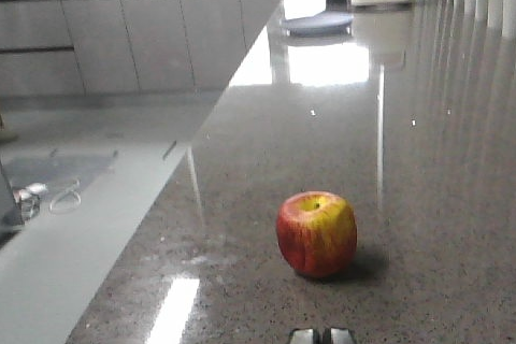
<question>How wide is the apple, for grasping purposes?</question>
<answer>68 mm</answer>
